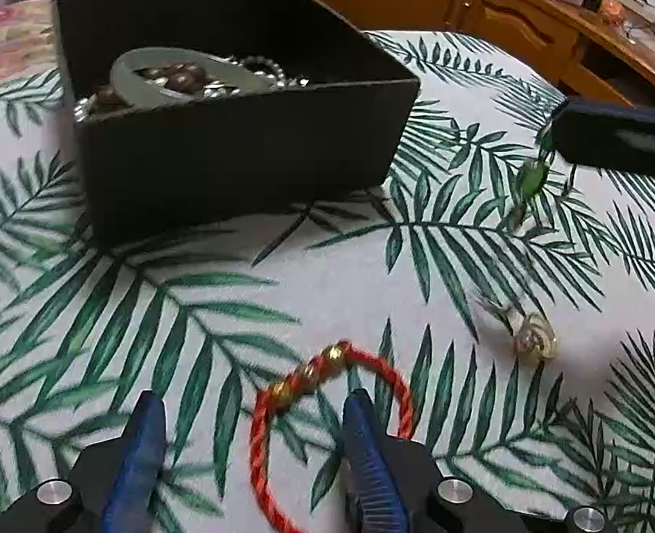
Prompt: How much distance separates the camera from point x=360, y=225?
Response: The camera's distance to point x=360, y=225 comes out to 0.194 m.

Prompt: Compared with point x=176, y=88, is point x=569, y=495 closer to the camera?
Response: Yes.

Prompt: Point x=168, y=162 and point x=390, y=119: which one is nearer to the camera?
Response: In the comparison between point x=168, y=162 and point x=390, y=119, the closer to the camera is point x=168, y=162.

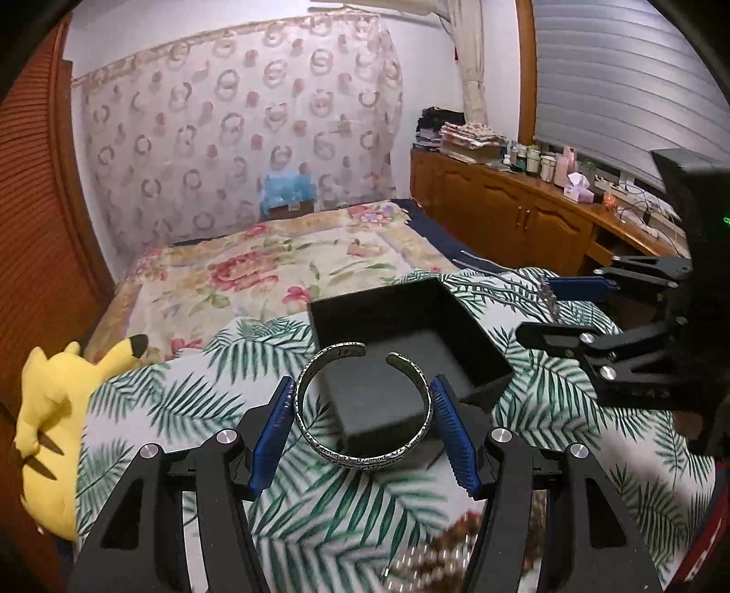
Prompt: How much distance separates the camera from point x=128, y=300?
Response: The camera's distance to point x=128, y=300 comes out to 0.757 m.

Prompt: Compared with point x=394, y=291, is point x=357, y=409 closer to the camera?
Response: Yes.

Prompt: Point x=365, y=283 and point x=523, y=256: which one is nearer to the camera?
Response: In the comparison between point x=365, y=283 and point x=523, y=256, the closer to the camera is point x=365, y=283.

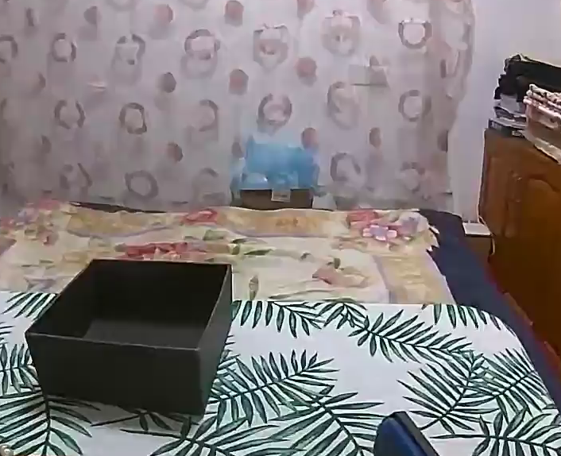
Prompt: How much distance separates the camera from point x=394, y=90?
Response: The camera's distance to point x=394, y=90 comes out to 2.090 m.

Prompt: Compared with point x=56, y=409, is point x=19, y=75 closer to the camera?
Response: No.

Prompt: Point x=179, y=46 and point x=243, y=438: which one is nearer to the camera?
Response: In the comparison between point x=179, y=46 and point x=243, y=438, the closer to the camera is point x=243, y=438.

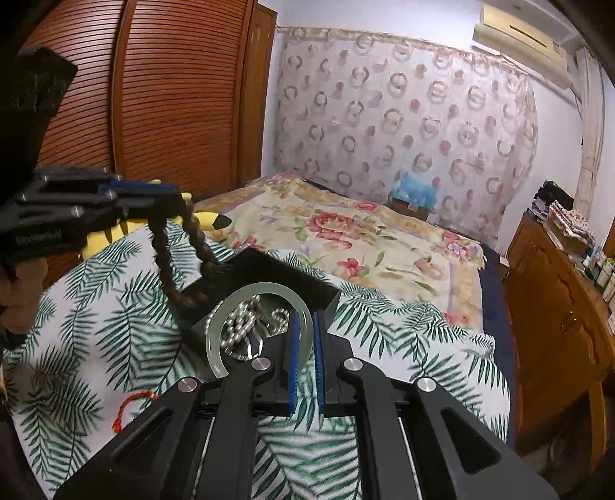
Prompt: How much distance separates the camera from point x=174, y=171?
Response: The camera's distance to point x=174, y=171 comes out to 0.933 m.

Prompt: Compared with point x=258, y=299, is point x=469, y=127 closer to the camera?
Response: No.

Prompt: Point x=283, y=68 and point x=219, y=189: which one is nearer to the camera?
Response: In the comparison between point x=283, y=68 and point x=219, y=189, the closer to the camera is point x=219, y=189.

